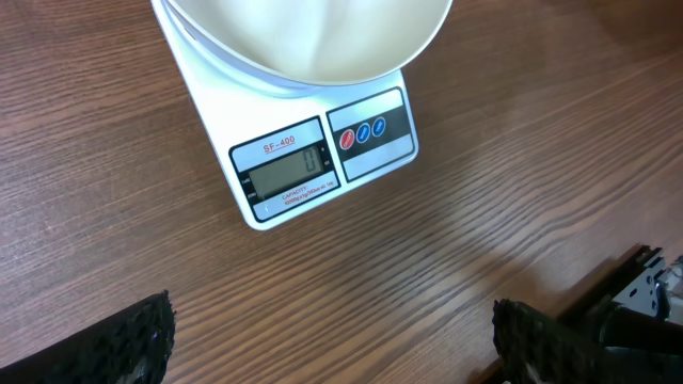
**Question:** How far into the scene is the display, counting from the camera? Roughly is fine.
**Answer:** ~10 inches.

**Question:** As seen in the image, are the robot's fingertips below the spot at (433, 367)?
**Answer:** No.

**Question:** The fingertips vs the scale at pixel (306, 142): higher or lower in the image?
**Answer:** Lower.

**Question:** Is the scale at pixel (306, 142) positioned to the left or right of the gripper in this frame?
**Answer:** Left.

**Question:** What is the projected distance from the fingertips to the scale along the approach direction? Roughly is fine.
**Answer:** ~6 inches.

